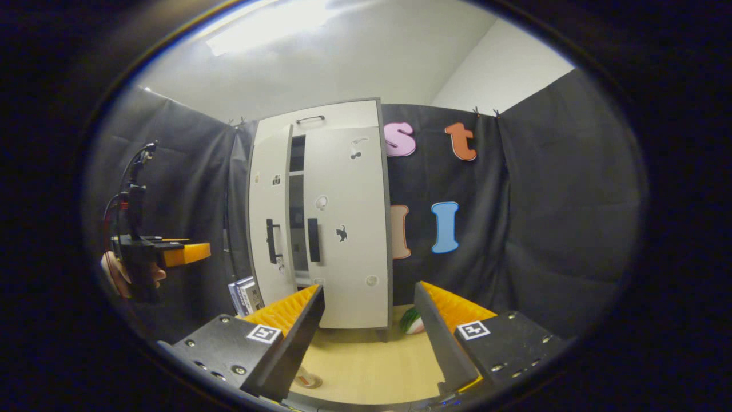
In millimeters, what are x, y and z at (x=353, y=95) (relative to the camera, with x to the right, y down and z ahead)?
(-196, -1936, 2225)

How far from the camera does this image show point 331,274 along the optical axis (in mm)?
556

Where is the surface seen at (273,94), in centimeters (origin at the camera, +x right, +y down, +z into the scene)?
(-128.7, -181.3, 179.7)

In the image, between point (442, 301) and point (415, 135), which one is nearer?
point (442, 301)

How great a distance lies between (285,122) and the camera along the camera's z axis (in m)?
0.618

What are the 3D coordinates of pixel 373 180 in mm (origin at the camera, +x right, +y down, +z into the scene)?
(22, -108, 574)

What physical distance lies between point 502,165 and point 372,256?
107.1 cm

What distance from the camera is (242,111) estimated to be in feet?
6.224

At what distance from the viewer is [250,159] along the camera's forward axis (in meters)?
0.596

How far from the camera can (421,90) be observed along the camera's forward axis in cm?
217.3

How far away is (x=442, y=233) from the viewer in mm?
952

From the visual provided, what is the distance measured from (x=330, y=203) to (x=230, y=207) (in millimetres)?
838

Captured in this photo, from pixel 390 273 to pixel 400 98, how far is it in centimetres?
293.4

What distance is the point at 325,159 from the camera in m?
0.587

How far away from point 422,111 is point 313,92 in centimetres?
188.9

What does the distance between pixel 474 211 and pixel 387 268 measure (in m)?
0.723

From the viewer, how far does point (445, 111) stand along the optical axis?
98.0 cm

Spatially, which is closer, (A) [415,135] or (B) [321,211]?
(B) [321,211]

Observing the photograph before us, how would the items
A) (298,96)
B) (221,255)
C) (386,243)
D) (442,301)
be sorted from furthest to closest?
1. (298,96)
2. (221,255)
3. (386,243)
4. (442,301)

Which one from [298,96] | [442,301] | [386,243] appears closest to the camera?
[442,301]

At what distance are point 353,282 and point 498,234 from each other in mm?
945

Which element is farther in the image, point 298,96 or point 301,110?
point 298,96

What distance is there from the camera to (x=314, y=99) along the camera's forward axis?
216.0 centimetres
